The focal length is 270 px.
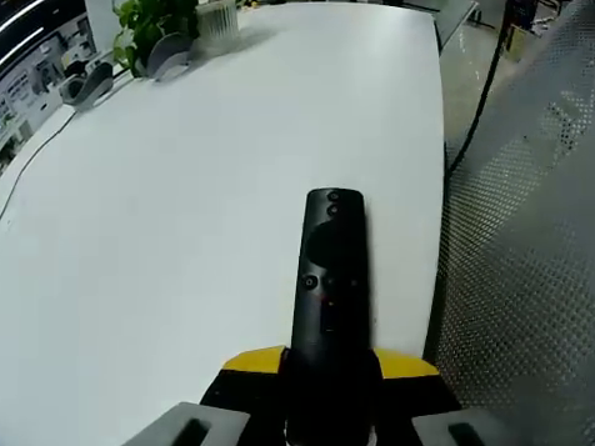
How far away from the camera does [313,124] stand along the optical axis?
0.799 ft

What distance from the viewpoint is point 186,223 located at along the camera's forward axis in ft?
0.609

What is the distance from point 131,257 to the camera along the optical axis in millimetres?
173

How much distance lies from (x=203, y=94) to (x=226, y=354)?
33.6 centimetres

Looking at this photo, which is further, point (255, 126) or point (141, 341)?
point (255, 126)

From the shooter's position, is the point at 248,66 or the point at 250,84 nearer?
the point at 250,84

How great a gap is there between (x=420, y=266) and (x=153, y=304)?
0.171 meters

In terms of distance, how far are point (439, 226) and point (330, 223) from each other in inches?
3.11

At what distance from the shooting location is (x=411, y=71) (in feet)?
1.057

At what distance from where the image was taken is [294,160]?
21.3 centimetres

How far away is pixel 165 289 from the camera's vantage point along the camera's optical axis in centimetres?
15.5

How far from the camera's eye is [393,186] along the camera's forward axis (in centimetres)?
18.5

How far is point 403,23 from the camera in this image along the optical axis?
599mm

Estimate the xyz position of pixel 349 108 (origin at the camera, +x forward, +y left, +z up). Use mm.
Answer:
(258, -53, 122)

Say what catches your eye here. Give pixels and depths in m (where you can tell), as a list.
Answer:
- mesh chair [583, 272]
- slim black remote control [333, 284]: 0.119 m
- white table [169, 246]: 0.175 m
- potted plant [175, 3]

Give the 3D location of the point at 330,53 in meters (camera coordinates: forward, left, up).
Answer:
(0.388, -0.049, 0.295)

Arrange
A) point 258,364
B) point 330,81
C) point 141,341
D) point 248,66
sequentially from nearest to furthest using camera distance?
point 258,364 < point 141,341 < point 330,81 < point 248,66

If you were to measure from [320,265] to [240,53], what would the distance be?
0.494m
